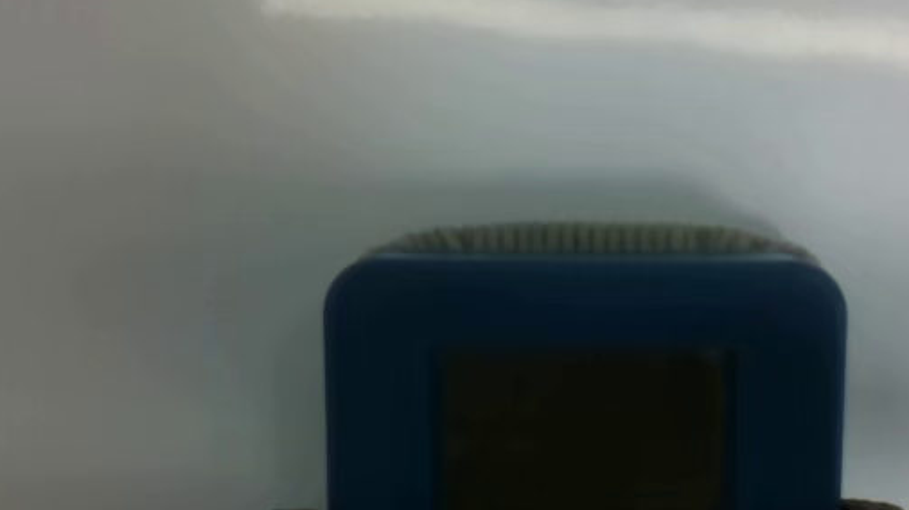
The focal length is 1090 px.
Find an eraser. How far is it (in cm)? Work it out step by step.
Location: (584, 448)
Opposite edges: (329, 498), (838, 498)
Size in the image = 838 - 329 = 509 px
Actual size: about 5.4 cm
Depth = focal length * actual size / size in the image = 1090 * 5.4 / 509 = 11.6 cm
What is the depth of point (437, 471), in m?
0.115
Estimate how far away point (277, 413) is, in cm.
13.9
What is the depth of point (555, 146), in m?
0.136
